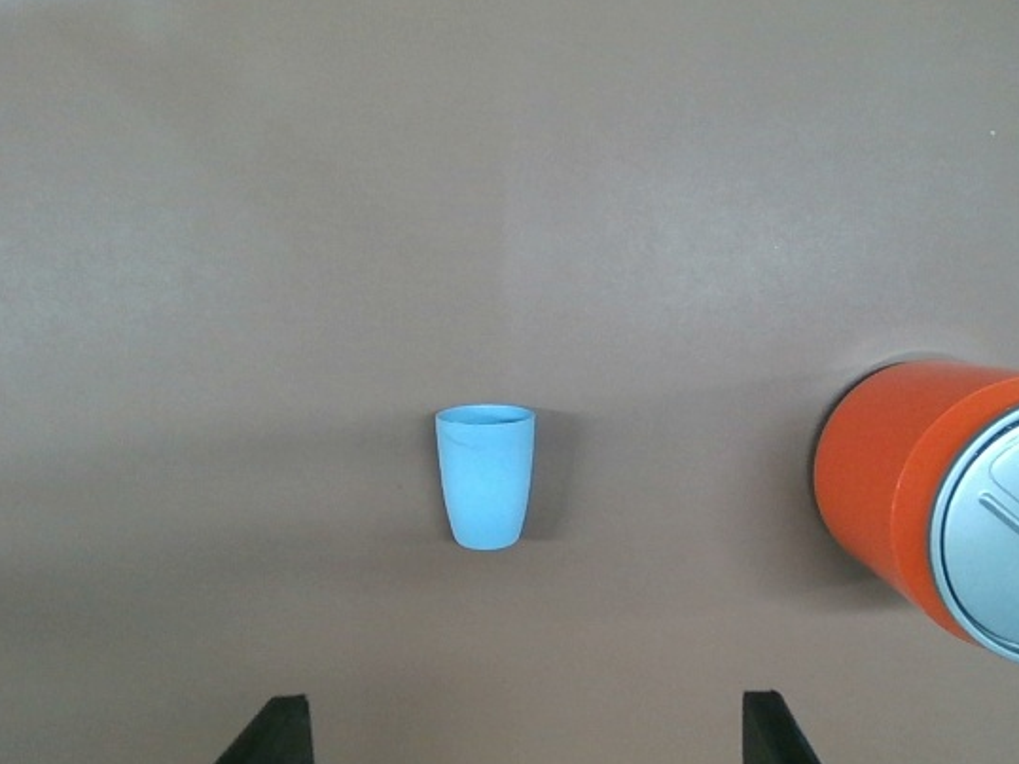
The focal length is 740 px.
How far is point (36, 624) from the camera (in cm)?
66.1
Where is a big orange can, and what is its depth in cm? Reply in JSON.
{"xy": [980, 522], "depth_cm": 41.7}
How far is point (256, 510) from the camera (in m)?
0.637
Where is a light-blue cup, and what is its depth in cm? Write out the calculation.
Pixel: (487, 474)
Endpoints: (485, 404), (485, 550)
Span in the image = 550 - 404 = 146 px
Real span ≈ 11.9 cm
Distance = focal length × real span / span in the image = 740 × 11.9 / 146 = 60.3 cm
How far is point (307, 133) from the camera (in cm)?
58.0
